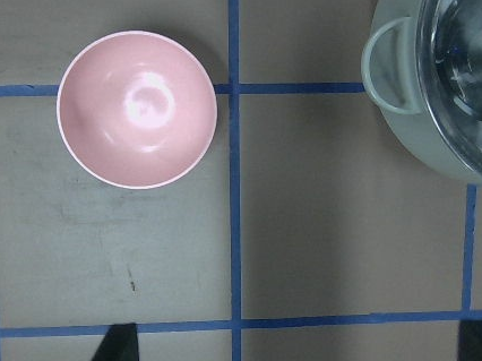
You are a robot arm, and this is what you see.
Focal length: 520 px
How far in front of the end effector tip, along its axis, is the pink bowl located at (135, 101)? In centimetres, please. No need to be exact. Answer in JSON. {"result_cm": 34}
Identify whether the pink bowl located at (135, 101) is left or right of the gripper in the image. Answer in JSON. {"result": "left"}
